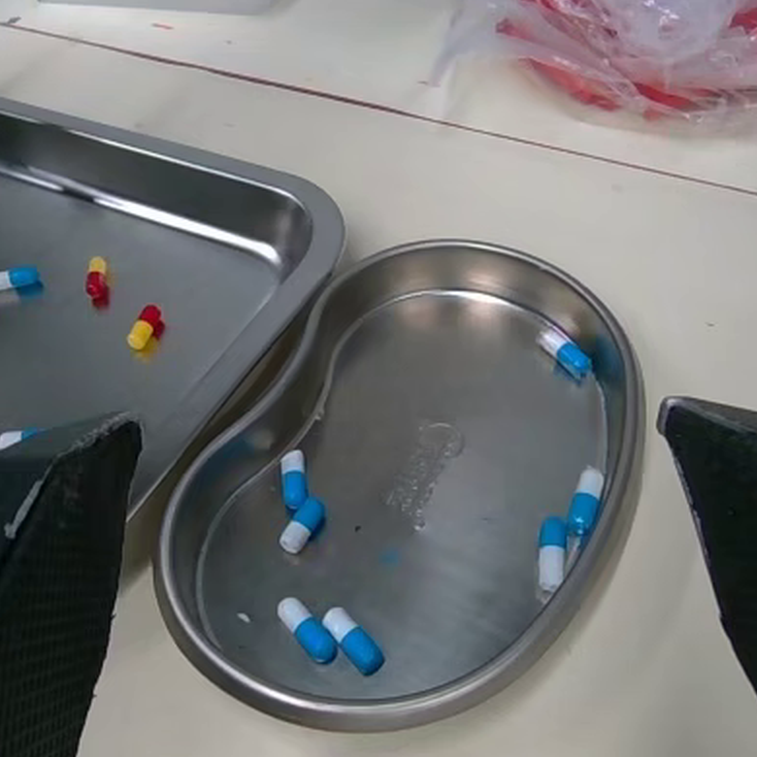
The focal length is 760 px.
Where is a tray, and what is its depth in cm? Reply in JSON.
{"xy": [441, 433], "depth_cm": 24.8}
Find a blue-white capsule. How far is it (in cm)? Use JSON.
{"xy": [296, 495], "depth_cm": 23.1}
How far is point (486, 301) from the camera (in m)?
0.278
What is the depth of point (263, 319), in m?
0.264
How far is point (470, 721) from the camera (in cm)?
18.8
